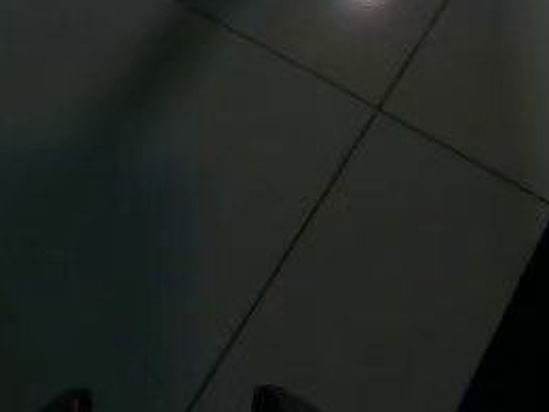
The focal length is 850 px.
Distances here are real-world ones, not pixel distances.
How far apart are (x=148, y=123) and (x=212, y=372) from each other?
0.26m

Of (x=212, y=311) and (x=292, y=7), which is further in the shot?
(x=292, y=7)

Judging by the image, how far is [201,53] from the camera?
2.906ft

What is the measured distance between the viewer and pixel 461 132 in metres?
0.91

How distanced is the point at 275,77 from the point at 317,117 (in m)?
0.06

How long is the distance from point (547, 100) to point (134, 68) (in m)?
0.42

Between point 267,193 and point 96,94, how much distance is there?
0.20 metres

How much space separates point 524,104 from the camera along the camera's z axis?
933 mm

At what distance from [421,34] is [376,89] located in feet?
0.28

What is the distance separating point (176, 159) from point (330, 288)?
194 mm

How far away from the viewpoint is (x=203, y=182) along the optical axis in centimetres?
82.8

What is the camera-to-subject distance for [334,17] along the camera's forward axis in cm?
93.4

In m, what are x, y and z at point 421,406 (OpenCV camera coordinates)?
(0.130, 0.180, 0.768)

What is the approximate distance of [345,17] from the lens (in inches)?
36.87

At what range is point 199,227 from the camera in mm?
808

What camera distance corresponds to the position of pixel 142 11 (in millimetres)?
892

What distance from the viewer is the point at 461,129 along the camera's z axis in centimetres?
90.6

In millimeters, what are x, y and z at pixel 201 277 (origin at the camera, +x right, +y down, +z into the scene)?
(-67, 67, 786)

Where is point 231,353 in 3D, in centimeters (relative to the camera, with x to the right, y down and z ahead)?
(-3.8, 13.3, 75.6)
